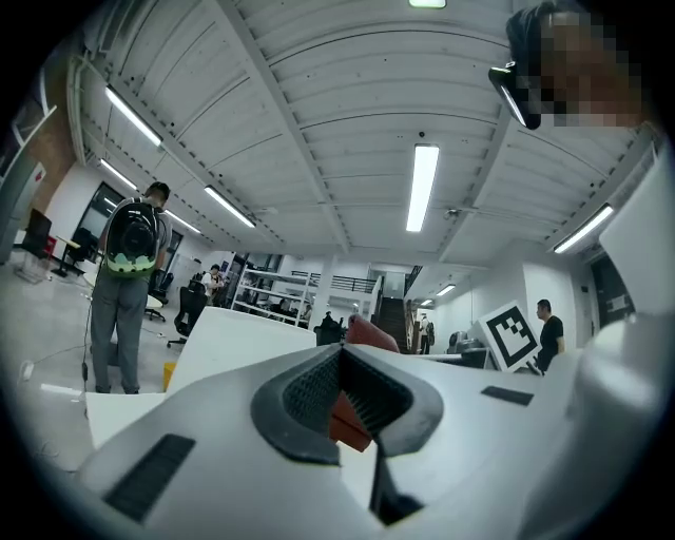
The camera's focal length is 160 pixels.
camera distance difference pixel (208, 172) vs pixel (450, 170) ... 2.2 feet
front-most of pixel (446, 173), pixel (287, 188) ... pixel (446, 173)
depth at pixel (327, 190) ... 7.4 feet
